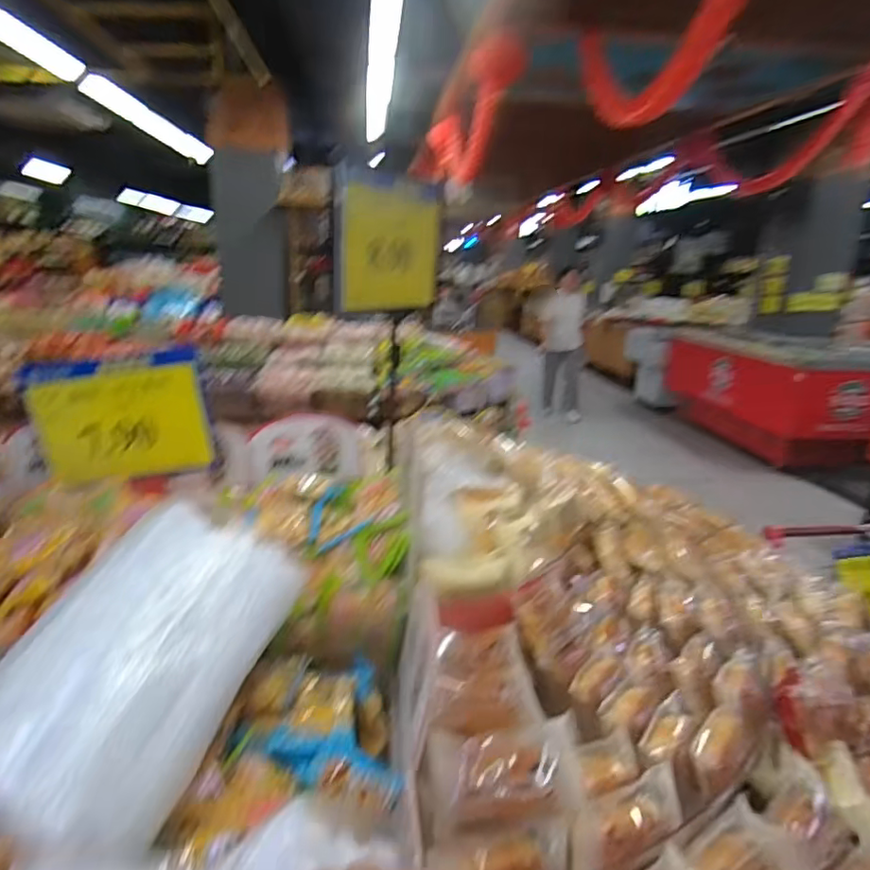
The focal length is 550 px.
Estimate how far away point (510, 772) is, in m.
0.511
